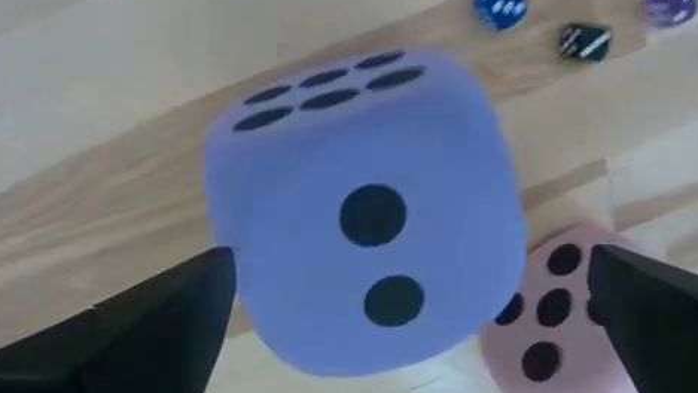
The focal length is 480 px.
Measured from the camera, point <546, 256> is 22 cm away.
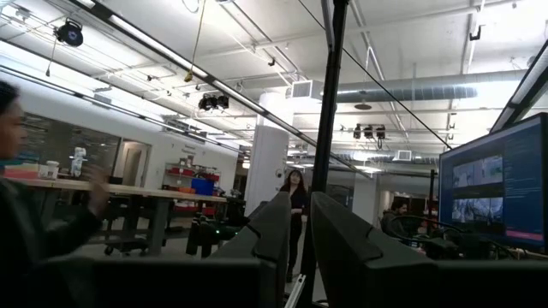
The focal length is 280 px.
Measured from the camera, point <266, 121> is 439 cm away.
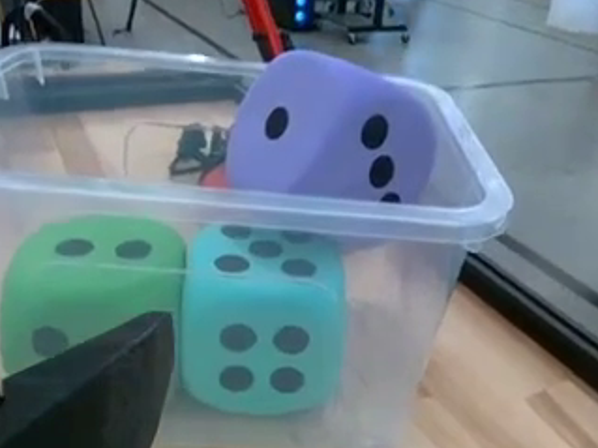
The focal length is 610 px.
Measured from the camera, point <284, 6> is 508 cm away.
